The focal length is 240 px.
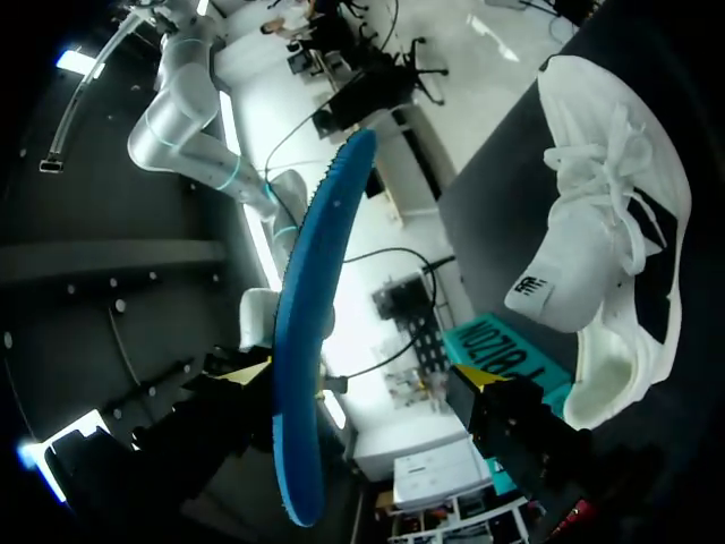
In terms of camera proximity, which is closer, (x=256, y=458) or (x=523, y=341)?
(x=523, y=341)

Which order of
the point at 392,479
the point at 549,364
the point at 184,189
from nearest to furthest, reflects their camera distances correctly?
the point at 549,364 < the point at 184,189 < the point at 392,479

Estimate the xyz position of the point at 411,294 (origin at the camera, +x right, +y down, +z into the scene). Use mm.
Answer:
(567, 187, 2758)

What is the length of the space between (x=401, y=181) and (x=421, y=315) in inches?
69.25

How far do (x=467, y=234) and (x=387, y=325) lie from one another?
8.857ft

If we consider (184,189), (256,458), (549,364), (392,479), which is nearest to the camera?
(549,364)

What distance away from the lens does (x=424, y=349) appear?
285.9cm

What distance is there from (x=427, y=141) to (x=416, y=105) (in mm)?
475

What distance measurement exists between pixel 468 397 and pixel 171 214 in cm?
348.3

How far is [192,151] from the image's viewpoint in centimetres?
31.6

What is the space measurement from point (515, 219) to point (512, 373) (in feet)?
0.890

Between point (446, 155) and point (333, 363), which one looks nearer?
point (446, 155)

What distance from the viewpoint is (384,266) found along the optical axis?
121.72 inches

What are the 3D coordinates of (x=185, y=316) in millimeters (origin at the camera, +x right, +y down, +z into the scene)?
(-2004, 435, 2129)

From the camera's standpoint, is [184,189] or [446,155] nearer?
[446,155]

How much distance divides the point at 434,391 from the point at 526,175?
11.902 feet

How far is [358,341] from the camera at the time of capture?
328.3 cm

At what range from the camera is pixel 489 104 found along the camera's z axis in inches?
42.09

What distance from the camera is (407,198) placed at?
3015 millimetres

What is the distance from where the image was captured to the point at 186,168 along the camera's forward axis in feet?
1.101

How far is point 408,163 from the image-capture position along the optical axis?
2957 millimetres

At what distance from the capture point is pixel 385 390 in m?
3.418

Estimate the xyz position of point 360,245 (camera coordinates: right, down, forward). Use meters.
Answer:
(-0.031, -0.425, 3.099)
